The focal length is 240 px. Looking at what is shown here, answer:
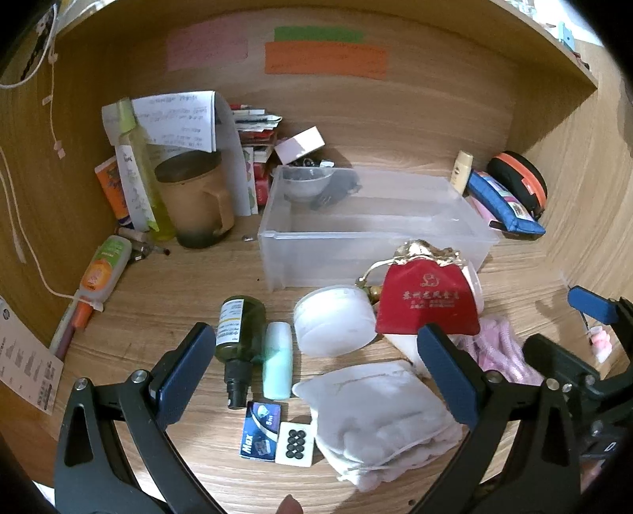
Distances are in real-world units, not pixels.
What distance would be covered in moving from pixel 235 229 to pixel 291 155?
0.453 ft

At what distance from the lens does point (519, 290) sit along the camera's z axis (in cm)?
25.4

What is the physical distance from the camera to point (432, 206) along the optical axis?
1.200ft

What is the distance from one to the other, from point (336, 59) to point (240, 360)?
435mm

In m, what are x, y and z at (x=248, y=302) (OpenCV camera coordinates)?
(-0.057, 0.039, 0.195)

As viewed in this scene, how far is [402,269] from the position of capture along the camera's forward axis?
196 mm

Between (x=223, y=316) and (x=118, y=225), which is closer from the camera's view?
(x=223, y=316)

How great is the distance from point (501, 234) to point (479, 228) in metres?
0.179

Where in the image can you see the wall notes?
(325, 59)

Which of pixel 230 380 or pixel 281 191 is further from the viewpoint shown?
pixel 281 191

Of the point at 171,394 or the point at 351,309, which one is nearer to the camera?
the point at 171,394

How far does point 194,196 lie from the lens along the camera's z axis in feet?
0.809

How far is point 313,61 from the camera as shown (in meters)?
0.305

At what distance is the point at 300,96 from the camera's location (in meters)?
0.347

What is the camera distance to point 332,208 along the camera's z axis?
37.3 cm

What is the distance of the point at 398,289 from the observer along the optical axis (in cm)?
18.1

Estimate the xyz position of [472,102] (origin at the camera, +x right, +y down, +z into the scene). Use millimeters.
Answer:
(313, -307, 339)

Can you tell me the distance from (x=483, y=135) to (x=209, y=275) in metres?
0.573
